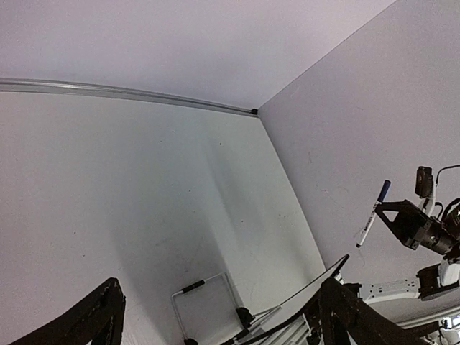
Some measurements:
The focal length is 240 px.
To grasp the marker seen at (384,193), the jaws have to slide right.
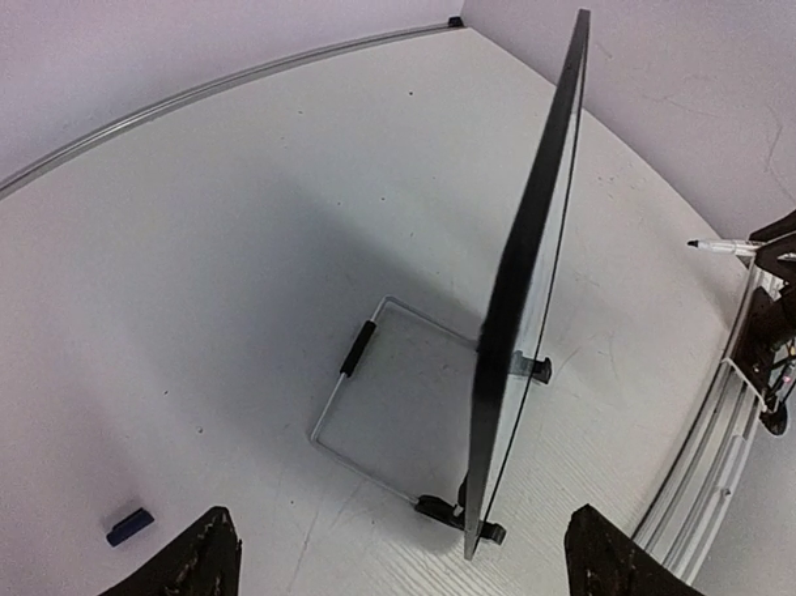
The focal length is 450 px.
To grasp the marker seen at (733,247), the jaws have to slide right.
